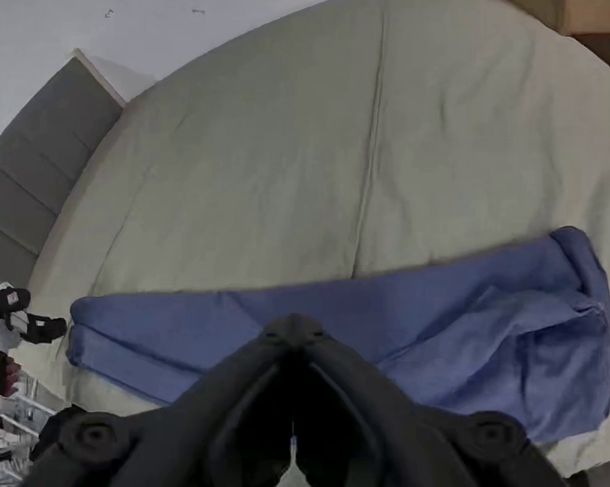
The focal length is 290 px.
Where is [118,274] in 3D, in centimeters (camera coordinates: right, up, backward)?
(-32.0, -6.4, -43.0)

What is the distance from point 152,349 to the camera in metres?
0.309

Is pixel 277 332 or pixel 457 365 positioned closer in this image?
pixel 277 332

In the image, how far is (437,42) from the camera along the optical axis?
15.71 inches

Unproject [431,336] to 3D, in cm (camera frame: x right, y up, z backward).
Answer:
(10.5, -8.0, -22.0)

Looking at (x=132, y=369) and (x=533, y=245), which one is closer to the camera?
(x=533, y=245)

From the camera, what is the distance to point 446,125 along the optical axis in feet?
1.025

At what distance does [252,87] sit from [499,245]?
55.9 centimetres

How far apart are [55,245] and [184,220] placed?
1.951 ft

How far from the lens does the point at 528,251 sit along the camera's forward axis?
8.43 inches

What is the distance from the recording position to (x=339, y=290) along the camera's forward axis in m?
0.272

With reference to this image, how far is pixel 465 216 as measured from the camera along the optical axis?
257 mm

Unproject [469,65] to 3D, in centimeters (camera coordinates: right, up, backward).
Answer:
(26.6, 26.8, -34.3)

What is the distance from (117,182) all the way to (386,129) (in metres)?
0.642

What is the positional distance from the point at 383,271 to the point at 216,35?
107.3 cm

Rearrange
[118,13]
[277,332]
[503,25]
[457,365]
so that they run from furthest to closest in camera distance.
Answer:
[118,13], [503,25], [457,365], [277,332]

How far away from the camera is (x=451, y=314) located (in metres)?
0.221

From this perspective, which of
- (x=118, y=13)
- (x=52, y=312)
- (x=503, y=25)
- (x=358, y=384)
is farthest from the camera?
(x=118, y=13)

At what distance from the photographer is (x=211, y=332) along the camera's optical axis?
0.300m

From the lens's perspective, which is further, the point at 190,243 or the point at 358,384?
the point at 190,243

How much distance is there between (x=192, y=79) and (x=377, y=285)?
88.4 cm

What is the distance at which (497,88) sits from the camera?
0.998 feet

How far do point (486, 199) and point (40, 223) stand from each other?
45.70 inches
